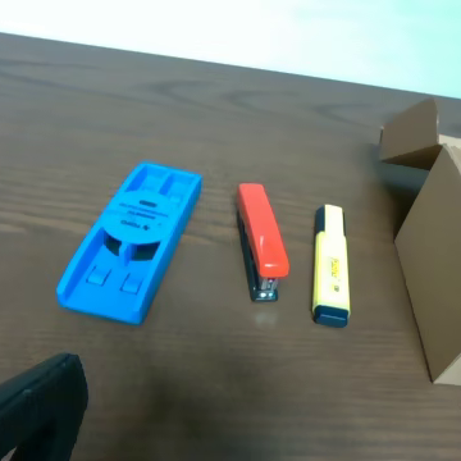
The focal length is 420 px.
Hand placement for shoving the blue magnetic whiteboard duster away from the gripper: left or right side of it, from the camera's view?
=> right
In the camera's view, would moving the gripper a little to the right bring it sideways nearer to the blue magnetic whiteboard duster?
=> no
